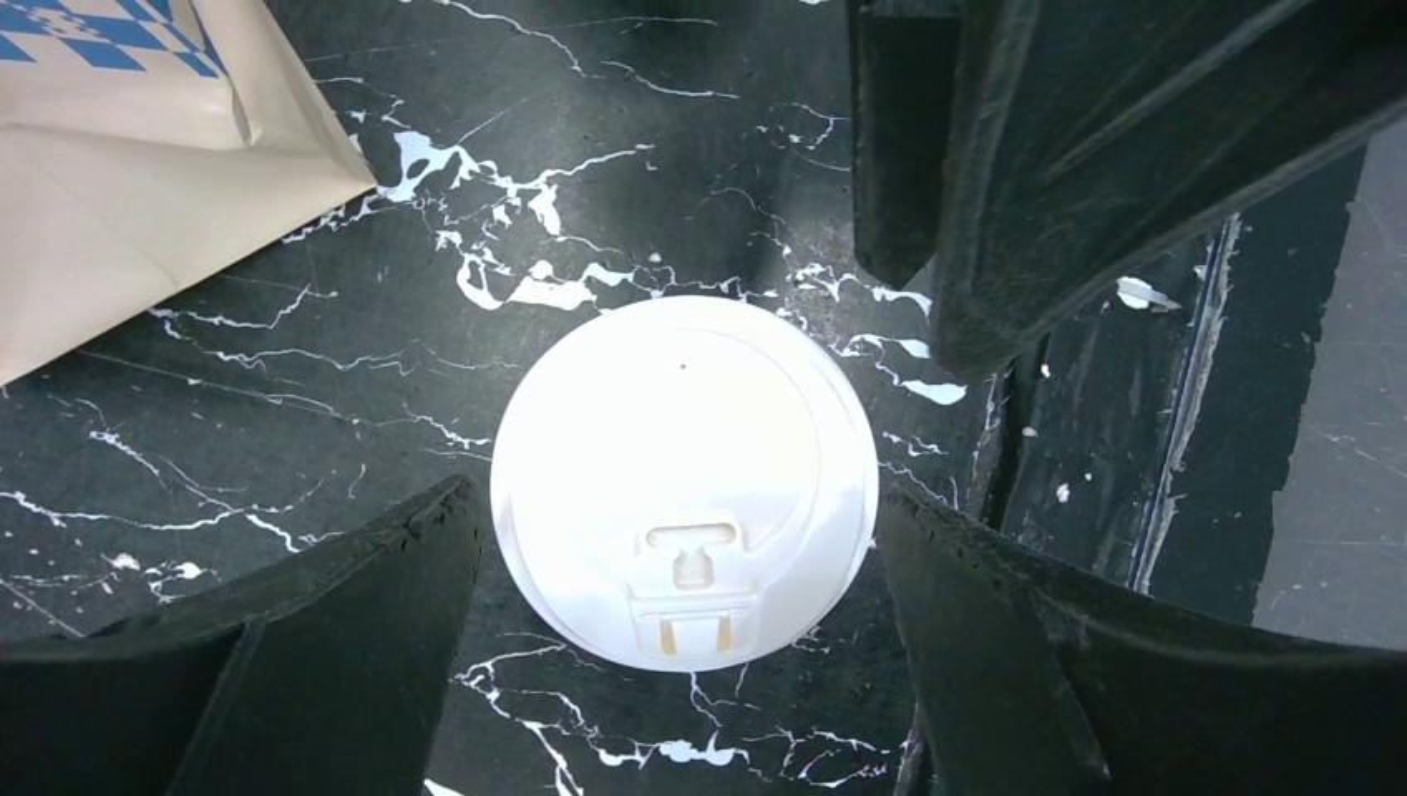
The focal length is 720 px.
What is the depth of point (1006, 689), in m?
0.089
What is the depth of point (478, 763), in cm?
27.0
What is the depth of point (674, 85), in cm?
27.8
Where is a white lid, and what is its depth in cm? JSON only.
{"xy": [686, 488], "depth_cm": 15.7}
